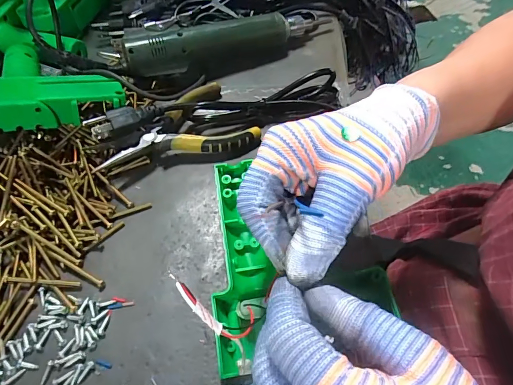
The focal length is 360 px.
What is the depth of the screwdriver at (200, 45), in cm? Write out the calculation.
Edges: (97, 54), (330, 22)
Actual size parallel to the image plane ≈ 26.1 cm
Size in the image = √((330 - 97)² + (54 - 22)²) = 235 px
Depth = focal length × actual size / size in the image = 360 × 26.1 / 235 = 40.0 cm
